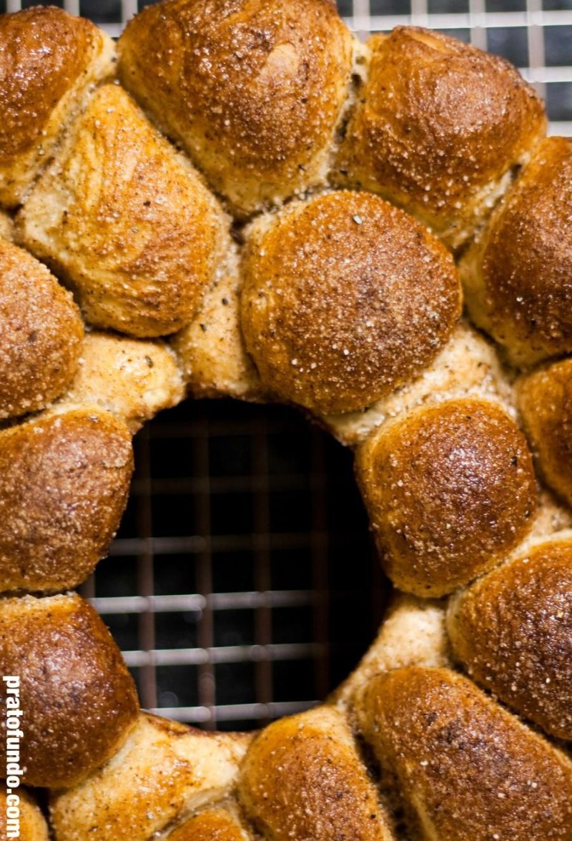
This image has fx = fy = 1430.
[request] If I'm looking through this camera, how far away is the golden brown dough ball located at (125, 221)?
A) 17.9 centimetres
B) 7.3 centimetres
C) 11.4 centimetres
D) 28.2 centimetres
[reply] D) 28.2 centimetres
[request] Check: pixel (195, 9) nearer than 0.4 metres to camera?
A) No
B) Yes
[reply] B) Yes
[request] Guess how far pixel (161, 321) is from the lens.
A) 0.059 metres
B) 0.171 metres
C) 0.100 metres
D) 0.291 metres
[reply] D) 0.291 metres
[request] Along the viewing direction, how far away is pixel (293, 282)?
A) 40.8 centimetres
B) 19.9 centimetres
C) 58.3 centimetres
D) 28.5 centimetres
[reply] D) 28.5 centimetres
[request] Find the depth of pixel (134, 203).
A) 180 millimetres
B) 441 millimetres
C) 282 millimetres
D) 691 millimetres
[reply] C) 282 millimetres
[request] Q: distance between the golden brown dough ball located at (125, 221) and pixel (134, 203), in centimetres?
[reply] 0.4 centimetres
